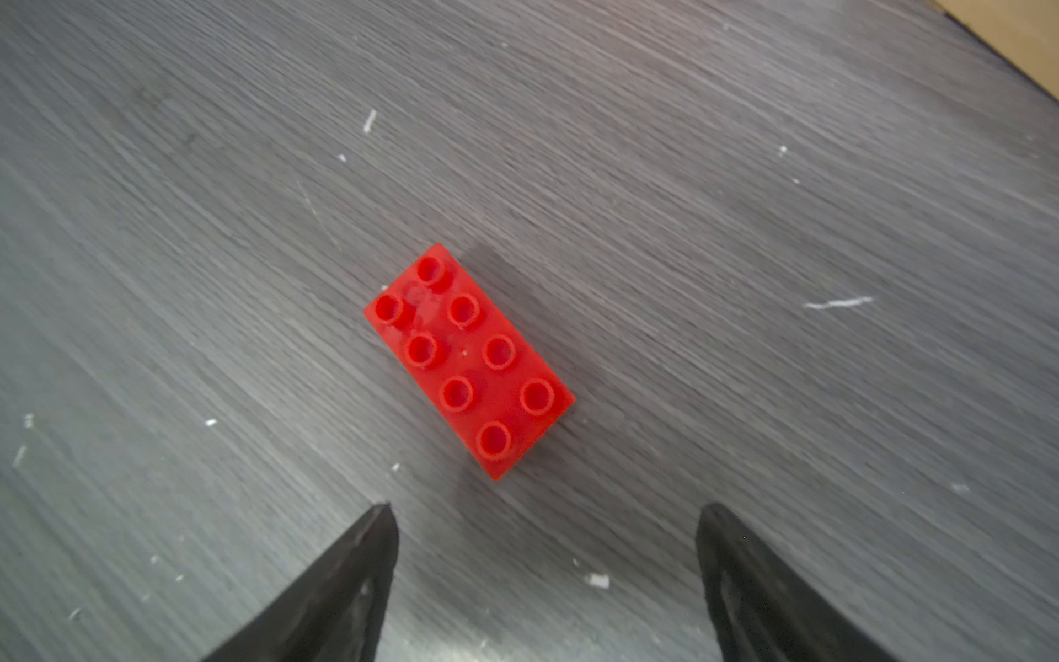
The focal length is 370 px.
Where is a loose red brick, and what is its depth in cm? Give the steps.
Pixel: (469, 358)
Edges: (396, 279), (536, 441)
Apparent span = √((536 - 396)² + (441 - 279)²) = 214 px
Real span ≈ 5.9 cm
Depth = focal length · real span / apparent span = 370 · 5.9 / 214 = 10.2 cm
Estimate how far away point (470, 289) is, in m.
0.11
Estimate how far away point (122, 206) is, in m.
0.14
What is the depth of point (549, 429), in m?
0.12
